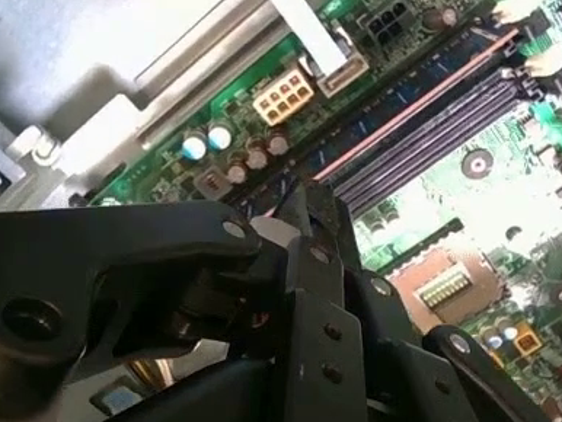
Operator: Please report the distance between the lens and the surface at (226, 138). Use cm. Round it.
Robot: 20 centimeters
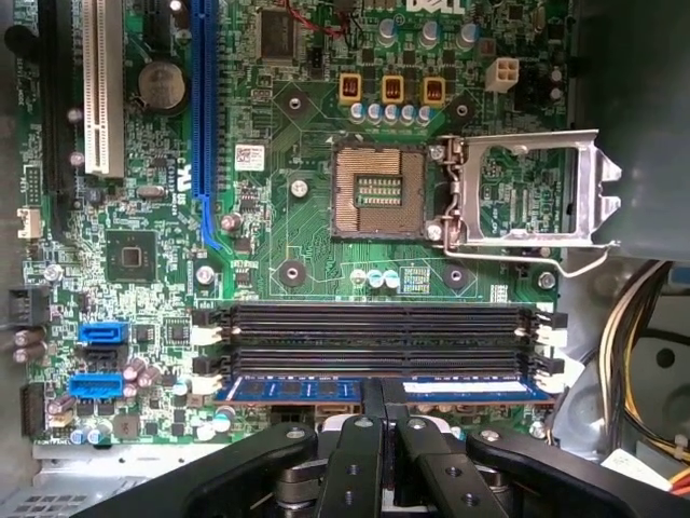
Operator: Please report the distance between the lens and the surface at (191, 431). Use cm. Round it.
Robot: 20 centimeters
